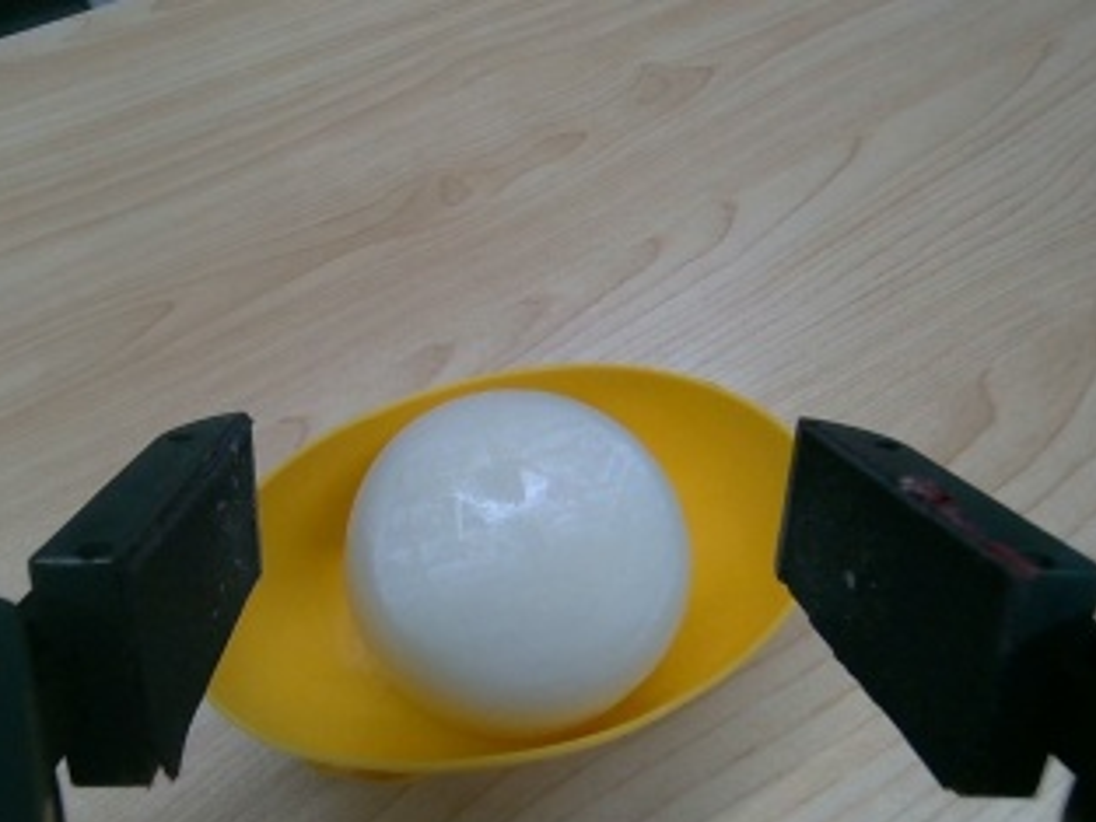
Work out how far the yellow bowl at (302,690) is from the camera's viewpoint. roughly 14.9 cm
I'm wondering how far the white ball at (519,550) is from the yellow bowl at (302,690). roughly 5.3 cm
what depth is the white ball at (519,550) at roughly 13.5 cm
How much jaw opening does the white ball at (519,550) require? roughly 6.2 cm
